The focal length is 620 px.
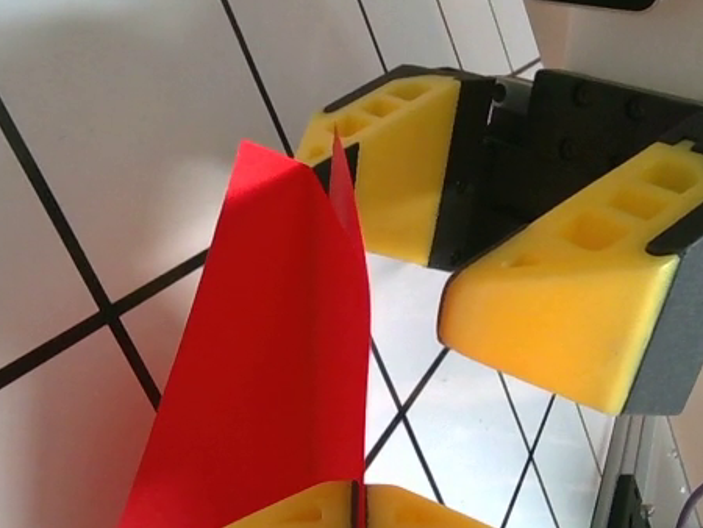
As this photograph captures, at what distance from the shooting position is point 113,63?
0.588 feet

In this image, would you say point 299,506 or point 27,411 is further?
point 27,411

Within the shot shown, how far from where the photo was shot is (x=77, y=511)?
14.3 cm

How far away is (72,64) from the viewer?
0.168 metres

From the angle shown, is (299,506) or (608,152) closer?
(299,506)

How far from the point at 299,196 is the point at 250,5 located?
13.1 cm

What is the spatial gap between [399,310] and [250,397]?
0.146 m

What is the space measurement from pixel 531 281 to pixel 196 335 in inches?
2.94

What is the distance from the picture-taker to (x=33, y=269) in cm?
14.8

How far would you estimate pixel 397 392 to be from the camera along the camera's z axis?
0.264 m

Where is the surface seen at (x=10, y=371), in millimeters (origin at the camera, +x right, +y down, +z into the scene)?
(-78, 24, 138)

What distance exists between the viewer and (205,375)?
139mm

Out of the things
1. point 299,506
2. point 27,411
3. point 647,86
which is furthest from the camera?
point 647,86

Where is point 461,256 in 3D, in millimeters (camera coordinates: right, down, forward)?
(36, -2, 205)

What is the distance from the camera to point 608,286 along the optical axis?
0.353 ft

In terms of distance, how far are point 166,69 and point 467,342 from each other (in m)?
0.135

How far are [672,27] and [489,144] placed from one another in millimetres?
57

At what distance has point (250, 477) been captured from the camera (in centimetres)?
13.7

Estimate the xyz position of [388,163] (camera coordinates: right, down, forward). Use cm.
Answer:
(1.0, -2.6, 16.5)

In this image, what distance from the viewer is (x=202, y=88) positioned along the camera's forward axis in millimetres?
206

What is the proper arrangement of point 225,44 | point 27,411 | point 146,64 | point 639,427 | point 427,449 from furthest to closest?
point 639,427
point 427,449
point 225,44
point 146,64
point 27,411

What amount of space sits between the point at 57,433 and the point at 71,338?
2.3cm

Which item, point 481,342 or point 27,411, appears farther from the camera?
point 27,411
